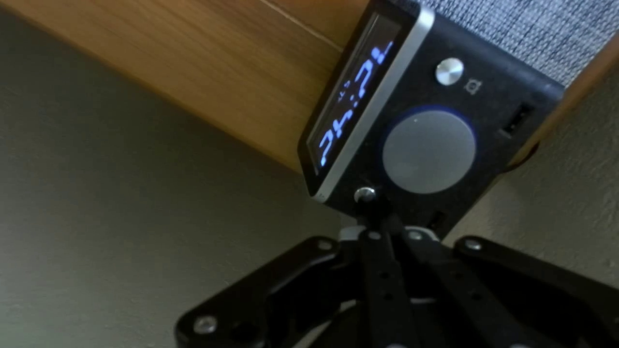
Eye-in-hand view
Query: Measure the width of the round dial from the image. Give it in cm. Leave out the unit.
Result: 3.9
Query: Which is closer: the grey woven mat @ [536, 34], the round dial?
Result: round dial
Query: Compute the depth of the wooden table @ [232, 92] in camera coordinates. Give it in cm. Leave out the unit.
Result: 21.7
